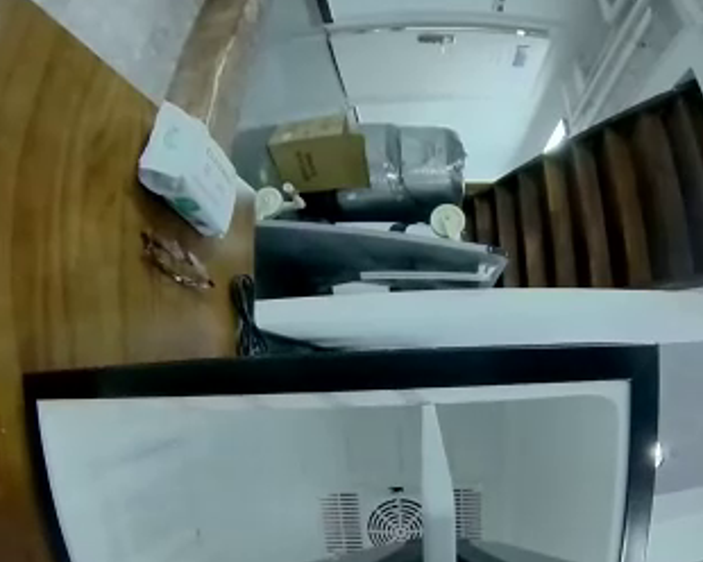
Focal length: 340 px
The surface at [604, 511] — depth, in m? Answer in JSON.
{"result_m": 0.138}
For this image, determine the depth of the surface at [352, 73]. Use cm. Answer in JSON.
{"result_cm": 346.7}
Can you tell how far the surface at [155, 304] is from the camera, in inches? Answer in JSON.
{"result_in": 17.9}
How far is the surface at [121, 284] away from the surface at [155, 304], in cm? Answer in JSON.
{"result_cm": 6.1}
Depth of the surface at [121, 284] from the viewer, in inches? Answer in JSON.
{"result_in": 15.9}
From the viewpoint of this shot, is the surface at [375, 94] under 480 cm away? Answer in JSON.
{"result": true}
